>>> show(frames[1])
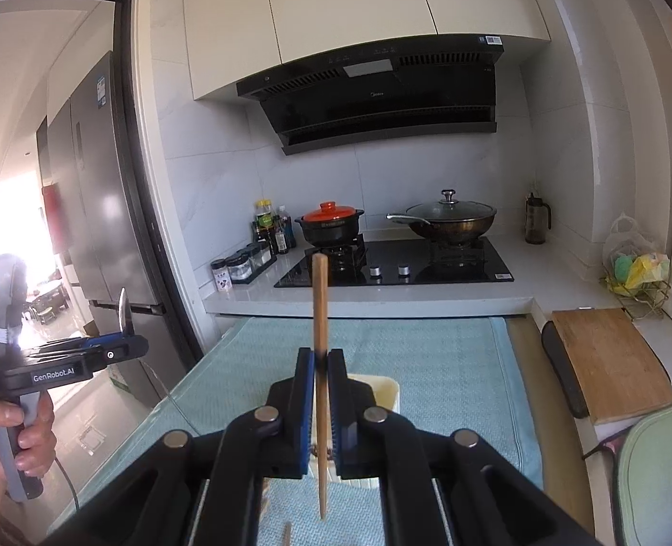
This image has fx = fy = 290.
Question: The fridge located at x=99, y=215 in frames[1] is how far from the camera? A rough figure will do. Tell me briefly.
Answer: The camera is 0.92 m from the fridge located at x=99, y=215 in frames[1].

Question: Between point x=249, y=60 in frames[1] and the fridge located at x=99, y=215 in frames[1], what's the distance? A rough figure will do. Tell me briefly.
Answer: approx 0.86 m

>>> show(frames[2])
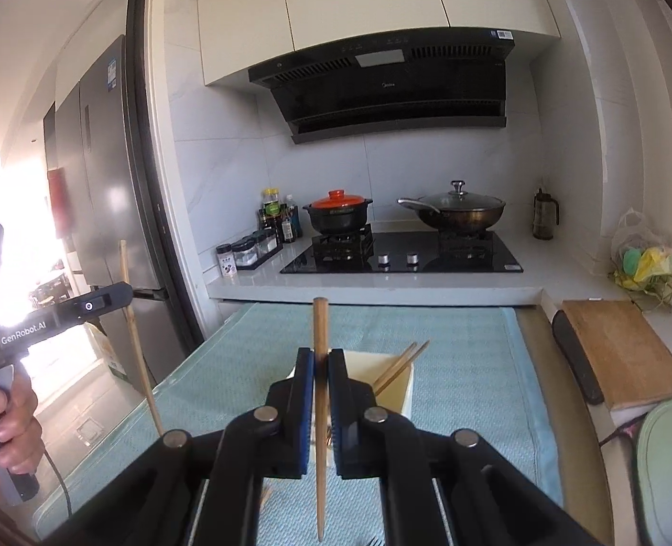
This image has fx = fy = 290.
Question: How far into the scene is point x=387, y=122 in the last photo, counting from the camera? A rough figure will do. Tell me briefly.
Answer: Roughly 1.02 m from the viewpoint.

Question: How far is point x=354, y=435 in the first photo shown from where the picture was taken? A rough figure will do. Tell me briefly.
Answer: Point x=354, y=435 in the first photo shown sits about 0.07 m away.

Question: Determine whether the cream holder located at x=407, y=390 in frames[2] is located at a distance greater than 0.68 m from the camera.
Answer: no

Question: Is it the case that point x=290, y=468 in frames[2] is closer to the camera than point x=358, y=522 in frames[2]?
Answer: yes

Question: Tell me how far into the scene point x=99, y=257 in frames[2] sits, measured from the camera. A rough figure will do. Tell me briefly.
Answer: Approximately 1.08 m.

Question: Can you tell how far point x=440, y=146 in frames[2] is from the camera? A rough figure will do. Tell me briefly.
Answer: The camera is 1.08 m from point x=440, y=146 in frames[2].

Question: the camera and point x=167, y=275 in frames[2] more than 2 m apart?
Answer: no

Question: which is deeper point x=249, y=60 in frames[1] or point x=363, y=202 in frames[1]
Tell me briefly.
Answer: Point x=363, y=202 in frames[1] is farther.

